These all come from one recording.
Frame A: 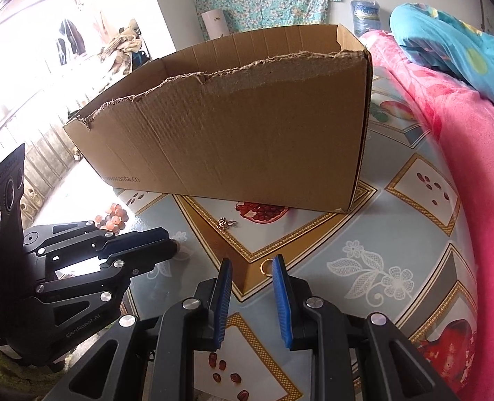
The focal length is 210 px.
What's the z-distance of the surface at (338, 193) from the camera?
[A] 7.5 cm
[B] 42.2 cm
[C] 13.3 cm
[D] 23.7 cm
[C] 13.3 cm
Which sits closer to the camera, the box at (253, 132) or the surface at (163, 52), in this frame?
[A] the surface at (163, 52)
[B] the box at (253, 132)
[B] the box at (253, 132)
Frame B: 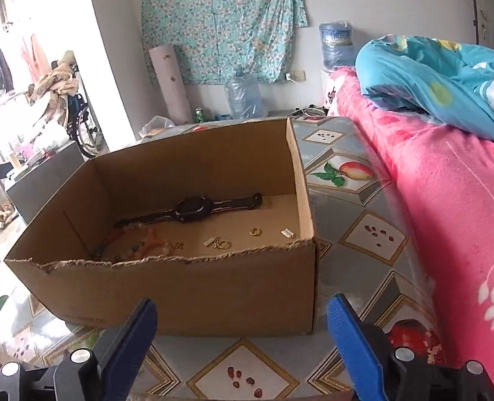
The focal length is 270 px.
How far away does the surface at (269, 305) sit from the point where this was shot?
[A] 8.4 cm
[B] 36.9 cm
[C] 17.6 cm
[C] 17.6 cm
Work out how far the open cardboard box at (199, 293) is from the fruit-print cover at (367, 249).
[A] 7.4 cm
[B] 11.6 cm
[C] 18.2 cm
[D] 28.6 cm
[C] 18.2 cm
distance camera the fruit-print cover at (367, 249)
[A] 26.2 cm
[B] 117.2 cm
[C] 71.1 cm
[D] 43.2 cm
[A] 26.2 cm
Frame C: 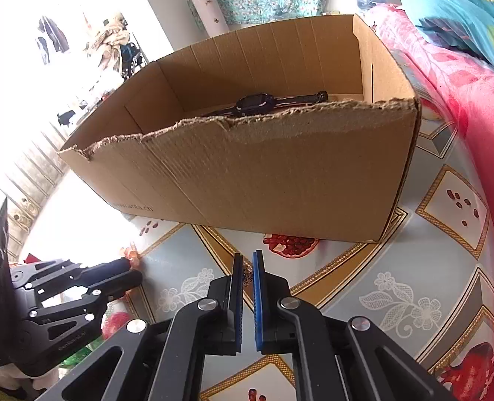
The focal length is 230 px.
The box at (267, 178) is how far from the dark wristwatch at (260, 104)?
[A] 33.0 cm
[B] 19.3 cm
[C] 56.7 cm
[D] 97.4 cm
[B] 19.3 cm
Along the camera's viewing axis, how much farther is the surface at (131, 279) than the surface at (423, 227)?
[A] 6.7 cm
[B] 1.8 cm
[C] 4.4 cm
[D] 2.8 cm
[C] 4.4 cm
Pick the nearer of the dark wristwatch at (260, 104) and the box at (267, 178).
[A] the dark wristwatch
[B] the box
[B] the box
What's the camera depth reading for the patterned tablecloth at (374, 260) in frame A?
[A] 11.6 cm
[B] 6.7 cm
[A] 11.6 cm
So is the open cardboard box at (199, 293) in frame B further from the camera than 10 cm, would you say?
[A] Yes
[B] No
[A] Yes
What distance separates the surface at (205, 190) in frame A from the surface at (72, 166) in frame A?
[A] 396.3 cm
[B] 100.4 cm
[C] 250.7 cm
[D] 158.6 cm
[C] 250.7 cm
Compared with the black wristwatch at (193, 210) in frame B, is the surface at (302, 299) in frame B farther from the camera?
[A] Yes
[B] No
[B] No
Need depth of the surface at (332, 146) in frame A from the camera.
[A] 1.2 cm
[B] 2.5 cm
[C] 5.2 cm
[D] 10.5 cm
[D] 10.5 cm
